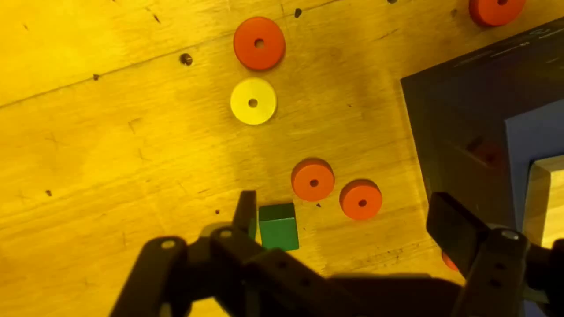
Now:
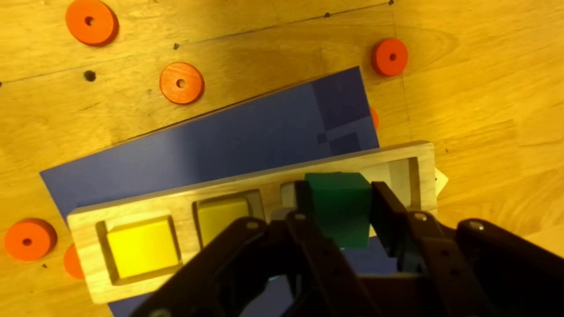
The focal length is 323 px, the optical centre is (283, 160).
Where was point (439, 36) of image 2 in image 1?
out of view
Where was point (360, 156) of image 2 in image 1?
out of view
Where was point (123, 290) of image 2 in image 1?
out of view
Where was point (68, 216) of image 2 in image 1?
[554, 172]
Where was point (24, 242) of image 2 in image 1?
[310, 183]
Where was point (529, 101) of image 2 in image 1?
out of view
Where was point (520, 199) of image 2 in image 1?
out of view
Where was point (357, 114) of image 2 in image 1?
out of view
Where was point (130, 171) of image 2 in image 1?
out of view
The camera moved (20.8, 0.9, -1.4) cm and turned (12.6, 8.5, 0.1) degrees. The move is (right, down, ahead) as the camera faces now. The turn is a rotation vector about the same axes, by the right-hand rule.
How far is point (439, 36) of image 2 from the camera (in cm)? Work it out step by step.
Match in image 1: out of view, so can't triangulate
Depth by eye ≈ 33.7 cm
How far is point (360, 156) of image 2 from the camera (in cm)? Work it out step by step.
Match in image 1: out of view, so can't triangulate
Depth by eye ≈ 19.5 cm
